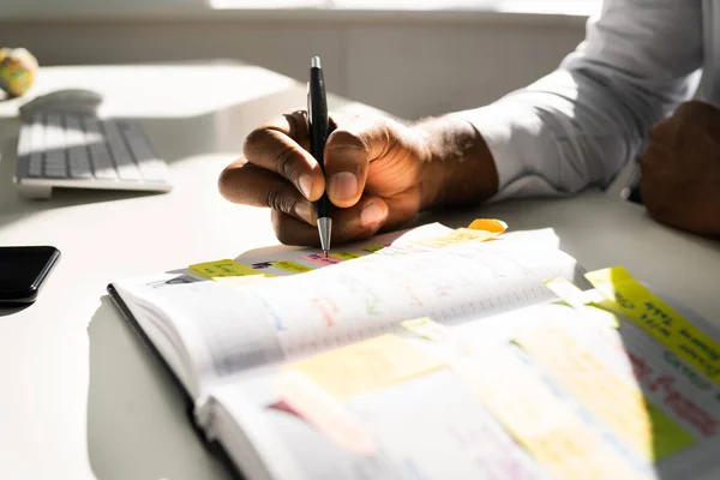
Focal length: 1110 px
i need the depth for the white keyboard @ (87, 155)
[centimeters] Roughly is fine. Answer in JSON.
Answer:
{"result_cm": 87}
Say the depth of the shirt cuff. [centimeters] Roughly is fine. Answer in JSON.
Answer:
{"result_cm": 81}
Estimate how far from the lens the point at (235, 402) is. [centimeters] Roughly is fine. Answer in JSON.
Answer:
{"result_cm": 48}
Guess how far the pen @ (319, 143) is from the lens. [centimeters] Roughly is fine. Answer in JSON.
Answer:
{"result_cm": 69}
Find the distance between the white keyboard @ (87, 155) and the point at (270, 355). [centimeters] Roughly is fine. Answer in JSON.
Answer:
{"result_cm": 41}
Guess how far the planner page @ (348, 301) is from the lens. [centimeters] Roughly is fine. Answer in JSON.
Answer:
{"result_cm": 55}
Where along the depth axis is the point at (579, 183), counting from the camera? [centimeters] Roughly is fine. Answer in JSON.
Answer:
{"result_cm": 83}
